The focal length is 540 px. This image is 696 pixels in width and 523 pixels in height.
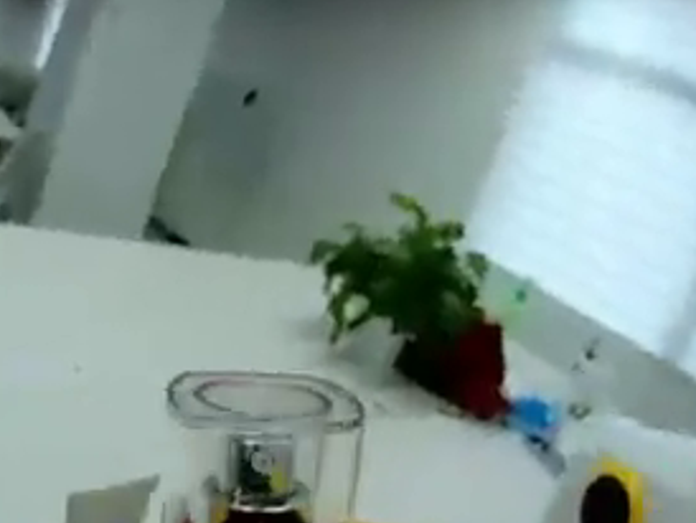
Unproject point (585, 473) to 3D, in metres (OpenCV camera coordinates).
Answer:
(0.076, 0.063, 0.147)

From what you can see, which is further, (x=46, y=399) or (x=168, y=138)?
(x=168, y=138)

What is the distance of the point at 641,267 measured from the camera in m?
2.163

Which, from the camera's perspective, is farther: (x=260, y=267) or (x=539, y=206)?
(x=539, y=206)

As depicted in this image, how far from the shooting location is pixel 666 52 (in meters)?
2.115

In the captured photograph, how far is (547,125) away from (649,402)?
4.422ft

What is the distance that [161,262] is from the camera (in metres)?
1.209

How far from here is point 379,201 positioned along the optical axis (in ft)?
9.736

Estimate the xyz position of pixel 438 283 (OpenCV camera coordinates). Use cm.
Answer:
(18.3, 4.2, 108.4)

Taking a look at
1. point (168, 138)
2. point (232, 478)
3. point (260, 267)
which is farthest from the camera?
point (168, 138)

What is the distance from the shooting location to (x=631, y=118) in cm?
222.1

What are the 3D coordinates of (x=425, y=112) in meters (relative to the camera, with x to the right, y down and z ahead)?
(0.437, -0.797, 2.843)

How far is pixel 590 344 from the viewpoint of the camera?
2264 millimetres

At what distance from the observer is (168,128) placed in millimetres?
3040

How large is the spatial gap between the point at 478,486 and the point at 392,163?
229.7 cm

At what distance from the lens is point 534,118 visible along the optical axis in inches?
98.45

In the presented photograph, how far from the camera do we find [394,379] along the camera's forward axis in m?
1.130

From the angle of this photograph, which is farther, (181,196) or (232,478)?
(181,196)

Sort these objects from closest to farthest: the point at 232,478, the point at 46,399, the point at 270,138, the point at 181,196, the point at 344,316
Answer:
the point at 232,478, the point at 46,399, the point at 344,316, the point at 270,138, the point at 181,196

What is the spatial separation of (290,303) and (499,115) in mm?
1777

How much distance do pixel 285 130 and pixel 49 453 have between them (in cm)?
310.1

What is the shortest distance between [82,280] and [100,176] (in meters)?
2.176

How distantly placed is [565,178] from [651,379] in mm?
985
